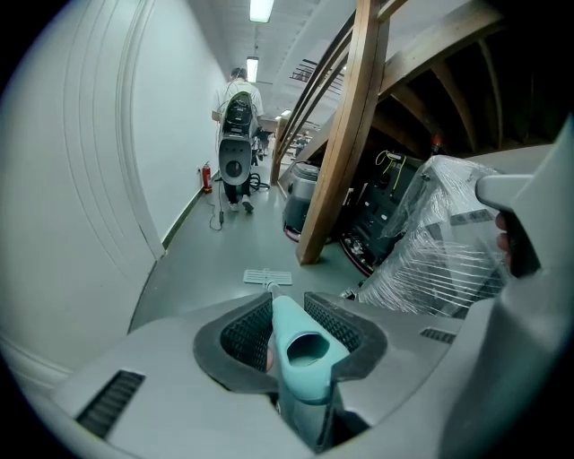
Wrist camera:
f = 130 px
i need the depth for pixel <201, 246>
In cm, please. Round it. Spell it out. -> One hundred thirty centimetres
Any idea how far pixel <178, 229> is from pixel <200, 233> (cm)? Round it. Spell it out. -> Thirty-two centimetres
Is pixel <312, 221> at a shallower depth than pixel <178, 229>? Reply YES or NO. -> YES
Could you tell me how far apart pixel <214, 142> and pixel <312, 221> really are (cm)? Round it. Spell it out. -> Three hundred five centimetres
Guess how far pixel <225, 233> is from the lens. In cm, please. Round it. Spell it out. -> One hundred fifty-three centimetres
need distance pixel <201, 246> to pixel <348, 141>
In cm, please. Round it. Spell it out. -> One hundred fifty-nine centimetres
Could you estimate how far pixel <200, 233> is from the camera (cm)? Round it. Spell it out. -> One hundred forty-five centimetres
